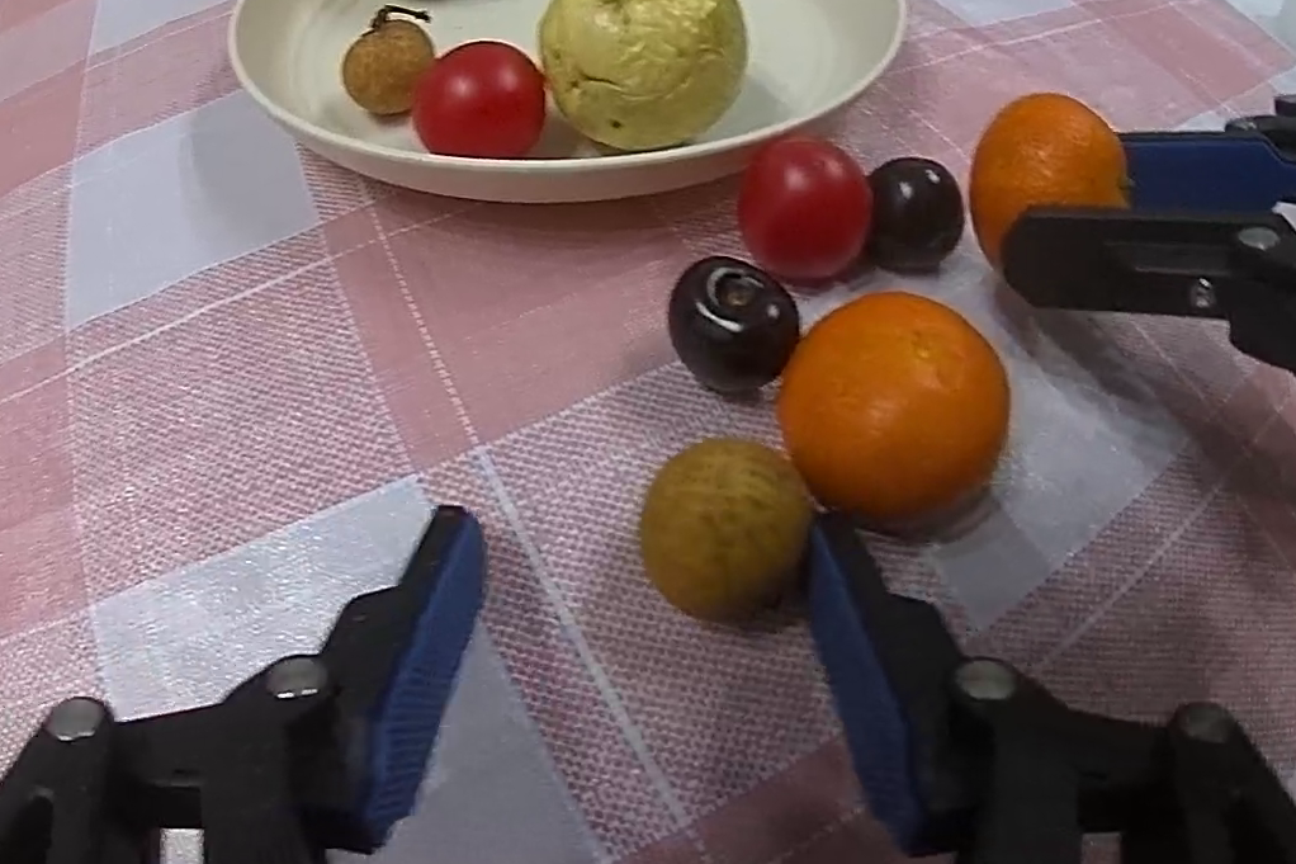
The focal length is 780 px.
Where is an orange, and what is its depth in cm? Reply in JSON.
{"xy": [890, 407], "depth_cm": 11.9}
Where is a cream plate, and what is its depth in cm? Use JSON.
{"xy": [821, 1], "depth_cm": 23.8}
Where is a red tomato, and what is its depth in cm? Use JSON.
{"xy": [482, 104], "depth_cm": 16.8}
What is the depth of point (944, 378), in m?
0.118
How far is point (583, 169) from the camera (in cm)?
15.2
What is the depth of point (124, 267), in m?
0.170
